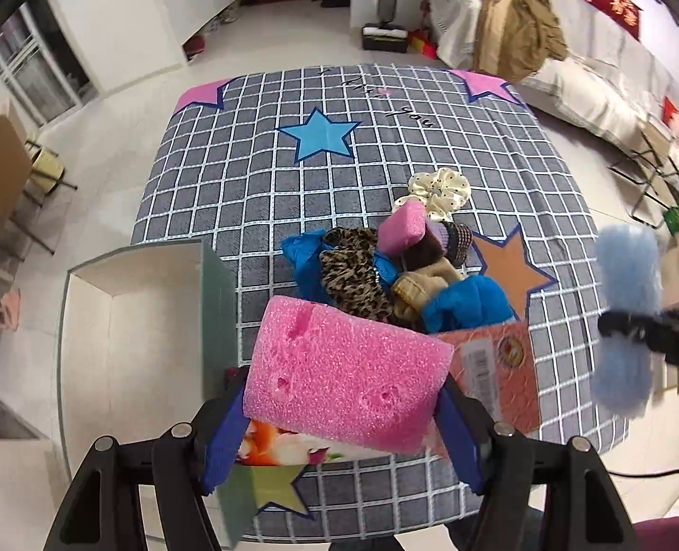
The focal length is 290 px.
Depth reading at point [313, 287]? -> 0.303 m
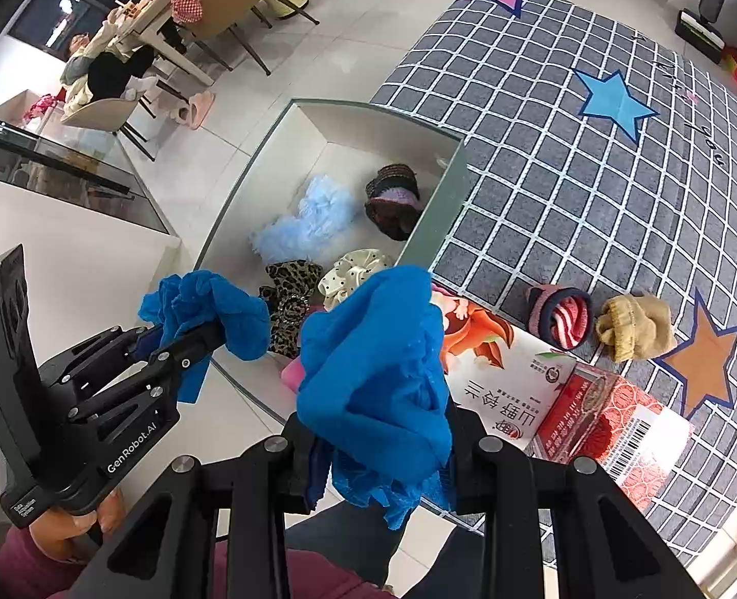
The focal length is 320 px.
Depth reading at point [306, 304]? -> 0.333 m
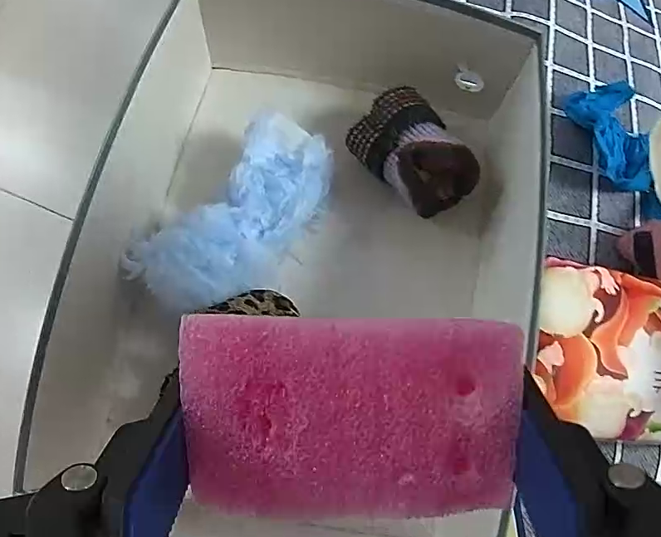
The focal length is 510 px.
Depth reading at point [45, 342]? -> 0.189 m
